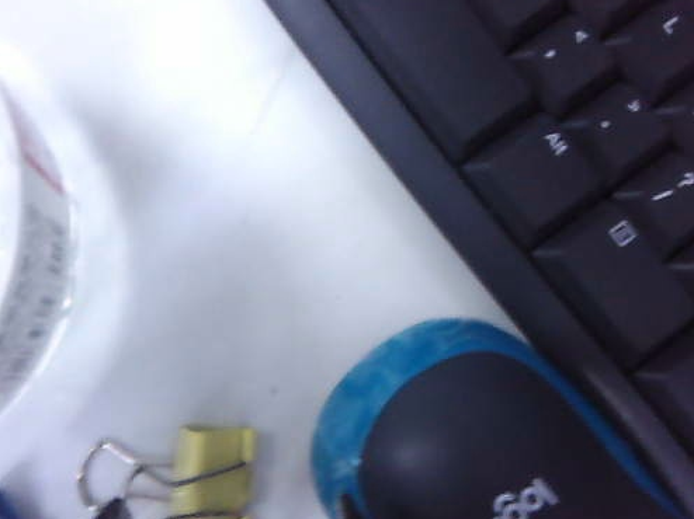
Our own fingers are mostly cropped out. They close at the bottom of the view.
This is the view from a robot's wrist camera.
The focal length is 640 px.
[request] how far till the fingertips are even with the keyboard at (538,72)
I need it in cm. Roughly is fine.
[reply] 8 centimetres
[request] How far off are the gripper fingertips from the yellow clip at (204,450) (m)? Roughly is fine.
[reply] 0.04 metres
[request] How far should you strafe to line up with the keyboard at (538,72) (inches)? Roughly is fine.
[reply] right by 2 inches
